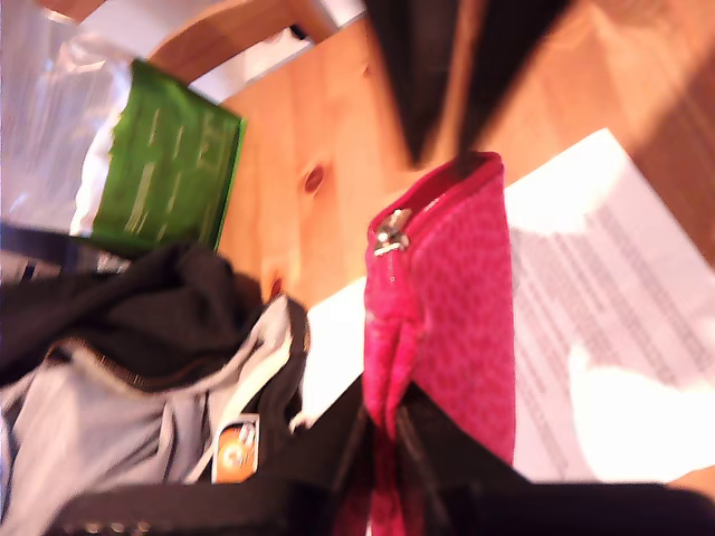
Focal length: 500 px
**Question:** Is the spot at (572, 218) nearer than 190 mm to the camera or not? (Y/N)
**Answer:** N

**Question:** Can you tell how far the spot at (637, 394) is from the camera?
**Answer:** ~297 mm

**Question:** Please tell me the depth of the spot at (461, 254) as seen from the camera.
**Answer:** ~161 mm

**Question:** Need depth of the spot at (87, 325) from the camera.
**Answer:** ~424 mm

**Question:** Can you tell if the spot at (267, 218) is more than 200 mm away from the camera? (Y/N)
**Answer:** Y

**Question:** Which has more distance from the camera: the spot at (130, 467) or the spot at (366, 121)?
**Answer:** the spot at (366, 121)

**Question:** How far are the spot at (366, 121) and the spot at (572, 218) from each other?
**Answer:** ~212 mm

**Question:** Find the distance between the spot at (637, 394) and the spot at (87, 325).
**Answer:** ~412 mm

